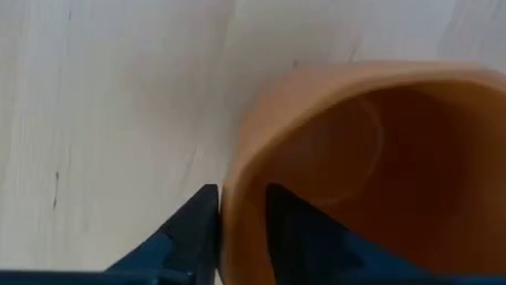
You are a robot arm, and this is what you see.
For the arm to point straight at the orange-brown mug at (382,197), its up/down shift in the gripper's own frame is 3 centimetres down.
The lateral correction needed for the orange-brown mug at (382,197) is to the right.
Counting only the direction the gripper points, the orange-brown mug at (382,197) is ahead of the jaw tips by 5 centimetres.
